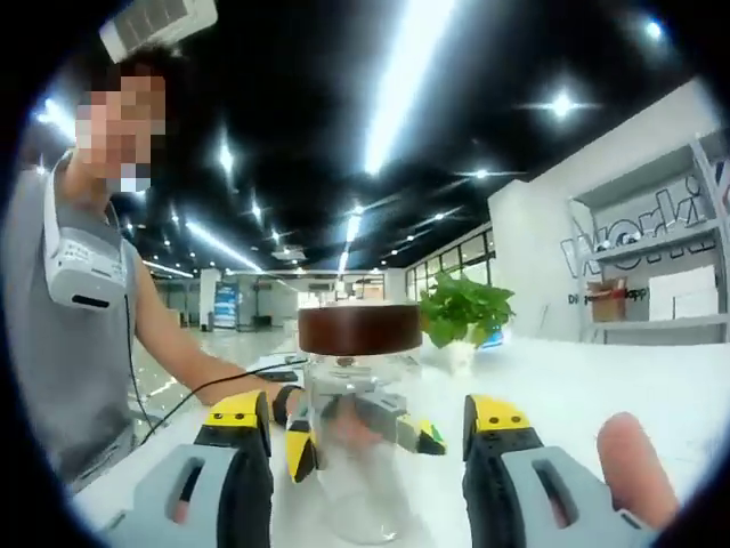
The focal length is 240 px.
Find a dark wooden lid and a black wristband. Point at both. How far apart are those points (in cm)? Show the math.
Dark wooden lid: pixel (361, 330), depth ≈ 11.7 cm
Black wristband: pixel (280, 402), depth ≈ 29.7 cm
Offset across the image ≈ 19.6 cm
Depth offset = 29.7 − 11.7 = 18.0 cm
Total distance = √(offset across the image² + depth offset²) = √(19.6² + 18.0²) = 26.6 cm
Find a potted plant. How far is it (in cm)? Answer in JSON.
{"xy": [464, 311], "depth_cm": 65.9}
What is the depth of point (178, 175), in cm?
229.1
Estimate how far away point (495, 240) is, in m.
3.19
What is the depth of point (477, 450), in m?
0.06
